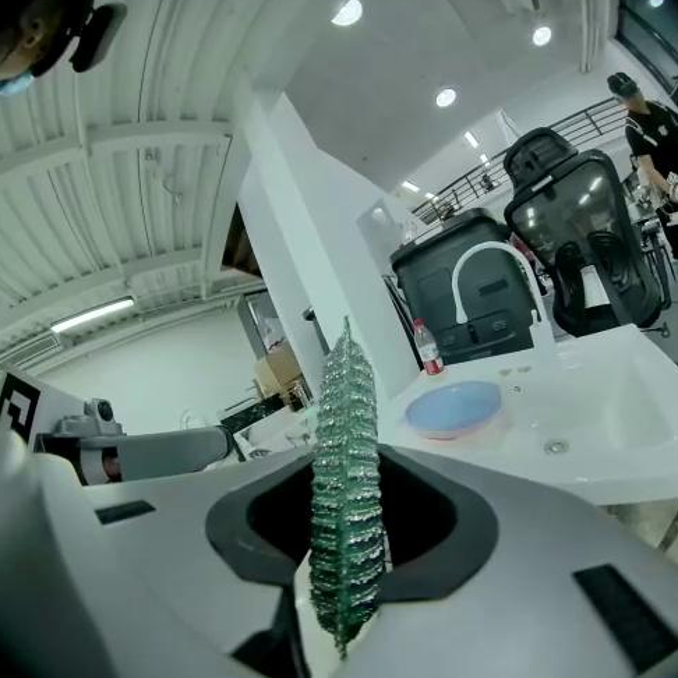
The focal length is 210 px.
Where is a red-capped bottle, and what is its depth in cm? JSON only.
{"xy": [428, 348], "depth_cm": 66.6}
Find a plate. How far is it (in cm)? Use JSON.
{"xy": [452, 408], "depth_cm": 52.7}
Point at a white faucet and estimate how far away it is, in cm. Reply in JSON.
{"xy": [543, 338], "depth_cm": 42.4}
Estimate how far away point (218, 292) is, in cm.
326.7
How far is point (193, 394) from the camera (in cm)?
304.0
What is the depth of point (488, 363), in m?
0.61
